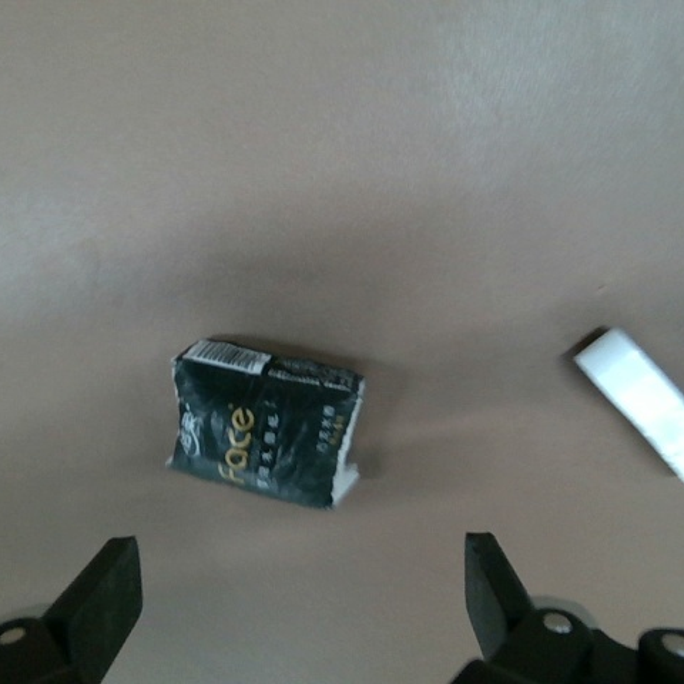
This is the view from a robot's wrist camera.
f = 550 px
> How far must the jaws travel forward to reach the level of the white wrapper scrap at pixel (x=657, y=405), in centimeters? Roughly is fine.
4 cm
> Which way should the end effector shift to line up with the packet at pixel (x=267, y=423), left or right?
left
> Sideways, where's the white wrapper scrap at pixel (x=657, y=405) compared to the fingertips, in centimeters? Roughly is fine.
13 cm to the right
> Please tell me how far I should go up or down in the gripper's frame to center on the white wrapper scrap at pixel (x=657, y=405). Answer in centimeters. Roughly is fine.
3 cm up
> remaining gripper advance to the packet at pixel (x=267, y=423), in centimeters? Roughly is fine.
5 cm
